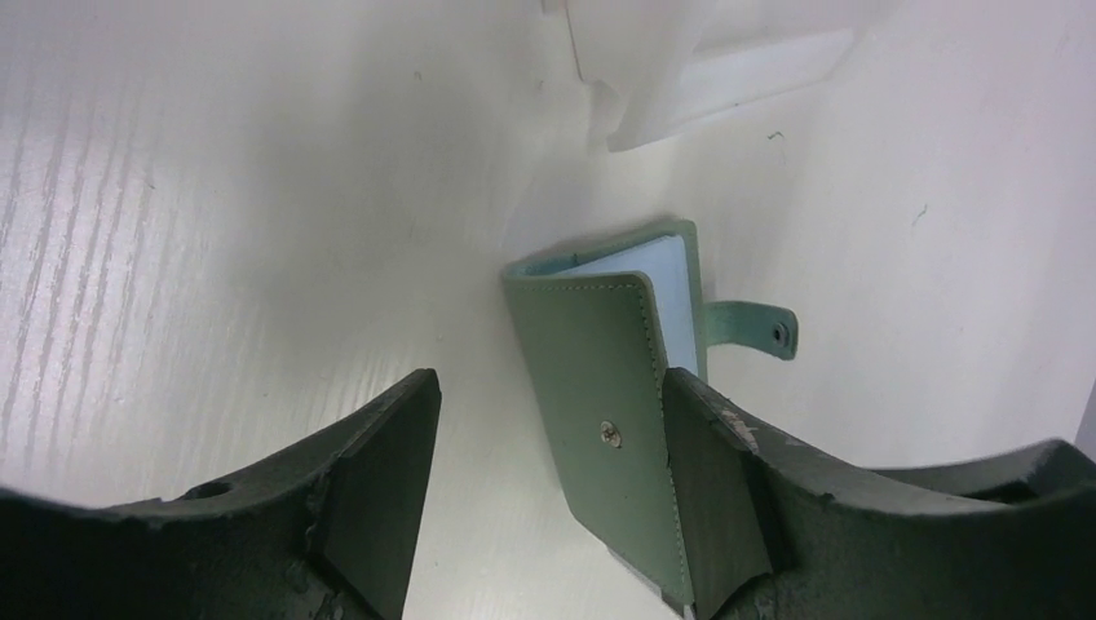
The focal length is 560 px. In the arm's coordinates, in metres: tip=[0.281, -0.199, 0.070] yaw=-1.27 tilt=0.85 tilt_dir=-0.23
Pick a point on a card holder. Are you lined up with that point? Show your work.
Card holder: pixel (614, 319)
Going straight down, the gripper lands at: (467, 337)
Error right in the image: about 0.019 m
Error up in the image: about 0.015 m
Image right, in the arm's axes = (cos(yaw), sin(yaw)) = (cos(-1.27), sin(-1.27)) = (0.296, -0.955)
Image up, in the arm's axes = (-sin(yaw), cos(yaw)) = (0.955, 0.296)
Move = error right * image right + error up * image up = 0.019 * (0.296, -0.955) + 0.015 * (0.955, 0.296) = (0.020, -0.014) m
New position = tip + move = (0.281, -0.199) + (0.020, -0.014) = (0.301, -0.213) m
Length of the move = sqrt(0.020^2 + (-0.014)^2) = 0.024 m
Lined up (within 0.02 m)? 0.024 >= 0.02, so no
